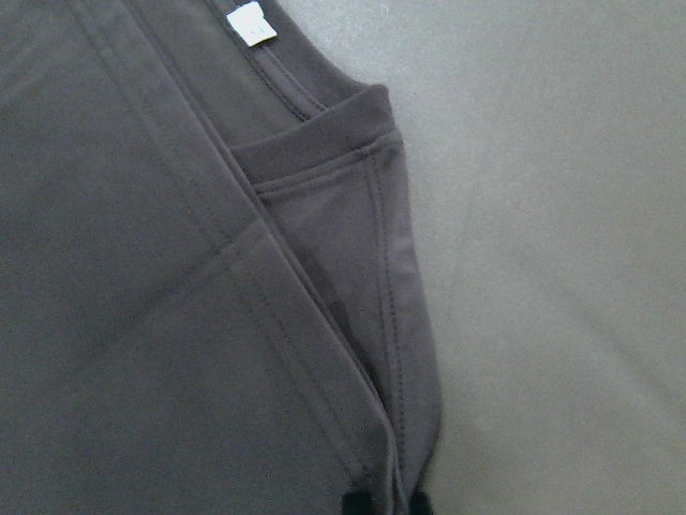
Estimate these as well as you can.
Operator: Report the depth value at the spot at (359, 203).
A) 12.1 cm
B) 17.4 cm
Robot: B
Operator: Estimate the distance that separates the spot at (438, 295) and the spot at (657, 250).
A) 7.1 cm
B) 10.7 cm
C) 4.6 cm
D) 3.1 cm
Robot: A
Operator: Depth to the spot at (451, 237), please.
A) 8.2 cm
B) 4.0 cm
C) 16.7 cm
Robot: C
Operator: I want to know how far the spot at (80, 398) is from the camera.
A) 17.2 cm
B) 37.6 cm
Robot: A
